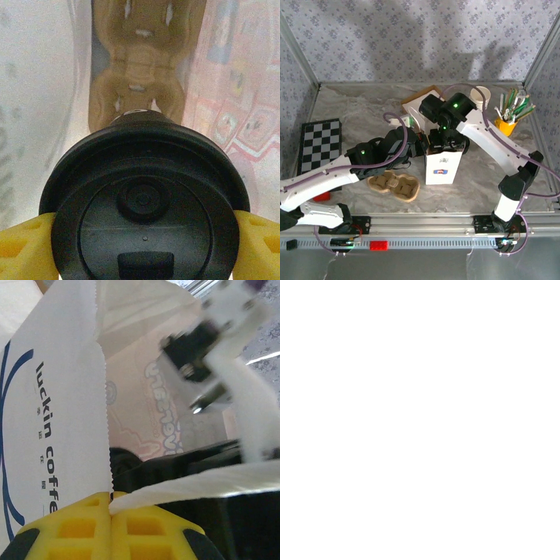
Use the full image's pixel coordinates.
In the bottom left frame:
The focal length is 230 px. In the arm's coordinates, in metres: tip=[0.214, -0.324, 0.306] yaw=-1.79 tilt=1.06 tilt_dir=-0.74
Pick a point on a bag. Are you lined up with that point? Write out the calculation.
Bag: at (57, 408)
Where the gripper would land if lowered vertically: (110, 506)
Error right in the picture ~ -0.010 m
Error up in the picture ~ 0.054 m
Picture right, in the arm's axes = (cos(yaw), sin(yaw)) = (cos(-1.79), sin(-1.79)) = (-0.217, -0.976)
Picture up, in the arm's axes = (-sin(yaw), cos(yaw)) = (0.976, -0.217)
Move = error right * picture right + error up * picture up = -0.010 * (-0.217, -0.976) + 0.054 * (0.976, -0.217) = (0.055, -0.002) m
Target = tip + move = (0.214, -0.324) + (0.055, -0.002) = (0.269, -0.326) m
Distance to move = sqrt(0.055**2 + (-0.002)**2) = 0.055 m
Lined up (within 0.02 m)? 0.055 >= 0.02, so no
